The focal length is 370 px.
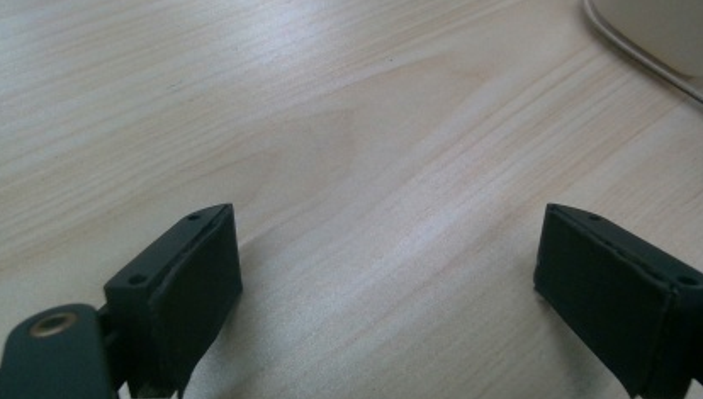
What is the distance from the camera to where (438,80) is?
0.14 metres

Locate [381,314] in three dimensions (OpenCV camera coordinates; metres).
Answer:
(0.008, 0.032, 0.101)

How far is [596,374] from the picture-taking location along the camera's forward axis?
8.5 centimetres

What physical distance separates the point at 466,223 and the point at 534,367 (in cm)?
4.3

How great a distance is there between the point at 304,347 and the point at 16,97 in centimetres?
14.5

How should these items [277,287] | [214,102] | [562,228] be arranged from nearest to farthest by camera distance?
[562,228]
[277,287]
[214,102]

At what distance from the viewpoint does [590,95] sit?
139 millimetres

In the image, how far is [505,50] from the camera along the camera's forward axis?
151 millimetres

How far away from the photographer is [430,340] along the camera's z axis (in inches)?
3.84

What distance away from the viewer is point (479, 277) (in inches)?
4.17

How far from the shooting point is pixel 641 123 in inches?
5.25

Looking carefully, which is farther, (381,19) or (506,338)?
(381,19)

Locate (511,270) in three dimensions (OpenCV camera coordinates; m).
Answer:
(0.047, 0.021, 0.107)

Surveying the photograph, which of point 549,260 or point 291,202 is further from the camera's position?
point 291,202

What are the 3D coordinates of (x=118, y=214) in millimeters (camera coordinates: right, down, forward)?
(-74, 5, 115)

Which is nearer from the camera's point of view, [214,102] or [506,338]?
[506,338]

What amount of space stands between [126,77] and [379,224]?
4.57 inches

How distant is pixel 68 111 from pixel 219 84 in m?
0.06

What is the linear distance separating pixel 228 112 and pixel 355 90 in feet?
0.16

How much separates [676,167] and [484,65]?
0.245 feet

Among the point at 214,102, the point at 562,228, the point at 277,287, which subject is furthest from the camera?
the point at 214,102

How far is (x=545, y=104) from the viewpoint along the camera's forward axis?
0.451 feet

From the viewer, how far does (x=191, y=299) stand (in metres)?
0.07
